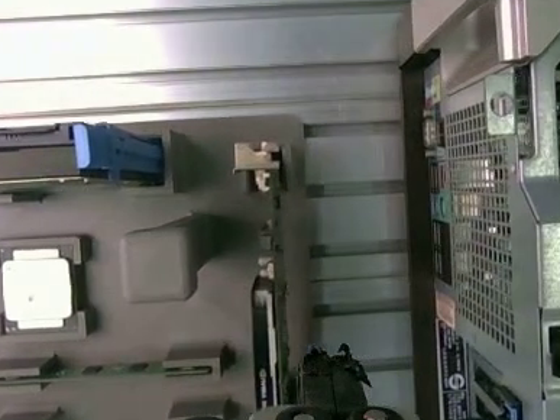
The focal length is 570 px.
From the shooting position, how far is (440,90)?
0.33 meters

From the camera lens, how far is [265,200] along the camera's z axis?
1.223ft

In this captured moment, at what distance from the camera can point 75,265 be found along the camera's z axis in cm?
36.7

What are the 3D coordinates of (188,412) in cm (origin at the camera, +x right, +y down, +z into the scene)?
(-5.7, 12.7, 36.4)

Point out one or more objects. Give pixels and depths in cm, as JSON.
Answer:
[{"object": "gpu", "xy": [264, 330], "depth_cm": 30.2}]

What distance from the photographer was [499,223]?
0.819ft

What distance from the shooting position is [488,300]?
271 mm

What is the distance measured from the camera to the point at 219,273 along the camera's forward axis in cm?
37.5

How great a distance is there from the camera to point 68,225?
0.37 metres

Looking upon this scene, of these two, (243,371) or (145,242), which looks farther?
(243,371)

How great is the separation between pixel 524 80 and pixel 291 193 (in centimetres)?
18.0

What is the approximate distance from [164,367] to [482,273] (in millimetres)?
199

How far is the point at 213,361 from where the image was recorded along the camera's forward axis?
0.35 meters

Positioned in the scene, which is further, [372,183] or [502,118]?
[372,183]

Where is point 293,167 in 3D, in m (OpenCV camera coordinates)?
(0.009, -0.028, 0.372)

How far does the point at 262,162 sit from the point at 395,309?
0.18 meters

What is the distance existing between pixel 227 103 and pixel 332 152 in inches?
2.99

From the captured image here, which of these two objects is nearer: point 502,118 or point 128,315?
point 502,118
